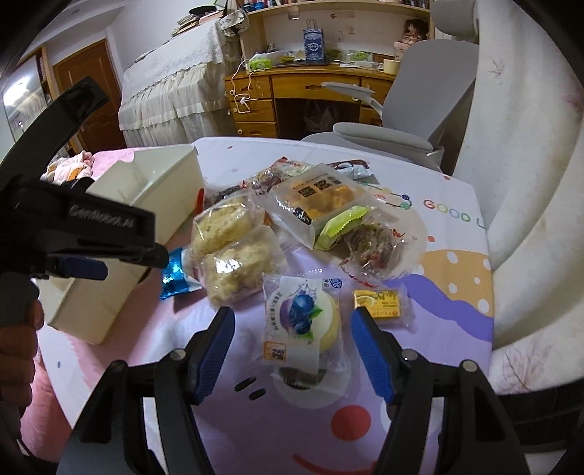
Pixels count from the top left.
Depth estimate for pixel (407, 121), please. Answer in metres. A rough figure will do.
0.56 meters
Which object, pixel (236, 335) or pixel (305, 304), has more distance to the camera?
pixel (236, 335)
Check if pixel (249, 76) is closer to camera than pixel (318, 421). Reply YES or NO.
NO
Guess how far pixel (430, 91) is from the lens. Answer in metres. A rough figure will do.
0.43 meters
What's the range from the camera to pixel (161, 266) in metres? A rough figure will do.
0.15 meters
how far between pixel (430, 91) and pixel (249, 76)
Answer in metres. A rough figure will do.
1.00 meters
